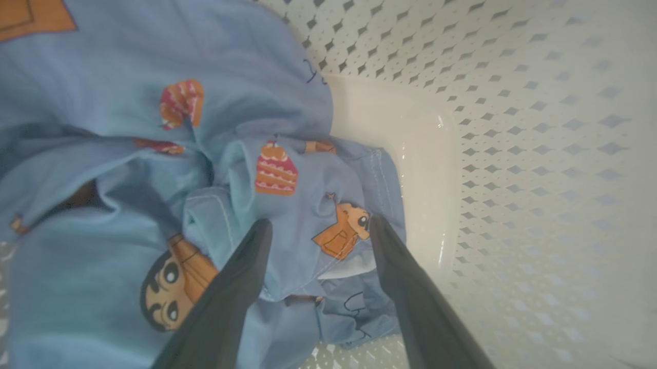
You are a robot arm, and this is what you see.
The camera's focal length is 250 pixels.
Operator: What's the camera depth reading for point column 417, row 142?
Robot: Approx. 18.6 cm.
